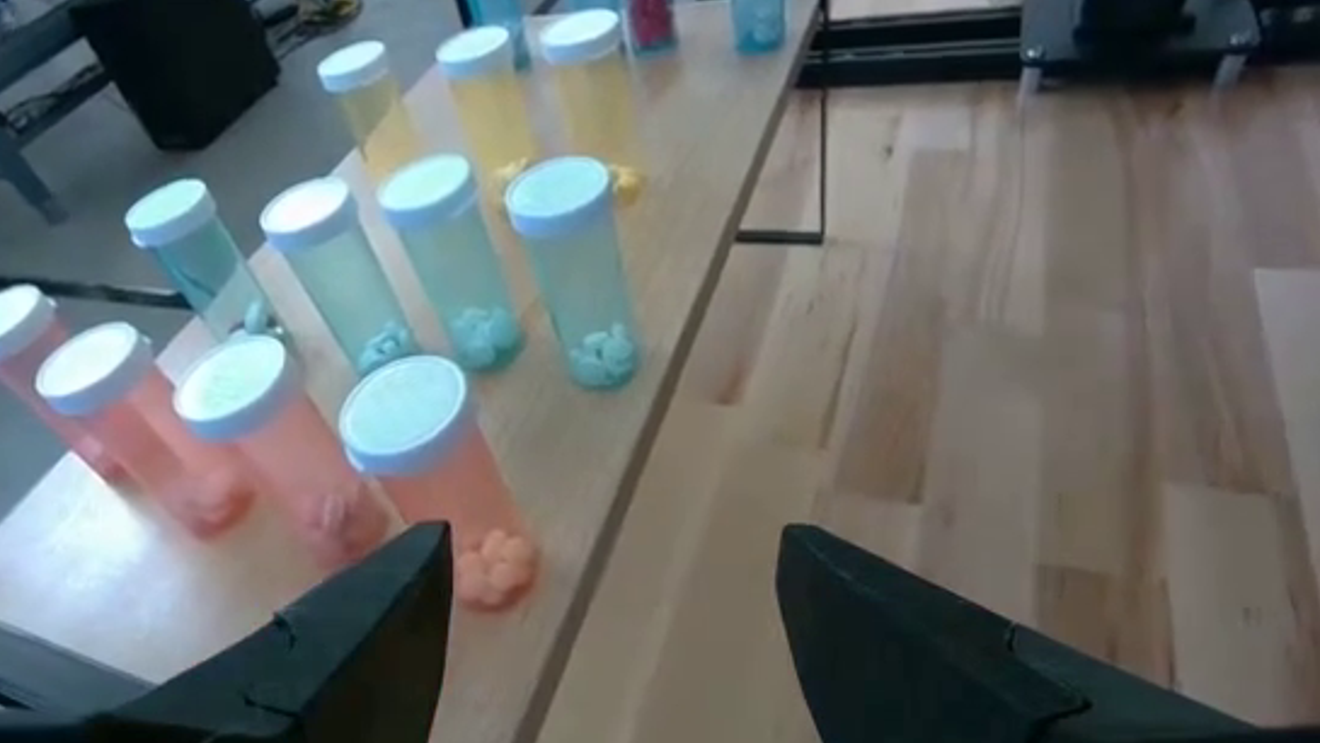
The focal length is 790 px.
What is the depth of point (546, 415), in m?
0.22
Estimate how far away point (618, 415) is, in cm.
21.7
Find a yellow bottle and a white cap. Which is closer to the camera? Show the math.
Yellow bottle: at (475, 54), depth ~ 26.2 cm
White cap: at (8, 320), depth ~ 21.6 cm
Depths: 21.6 < 26.2
Answer: white cap
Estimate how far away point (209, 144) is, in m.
2.96
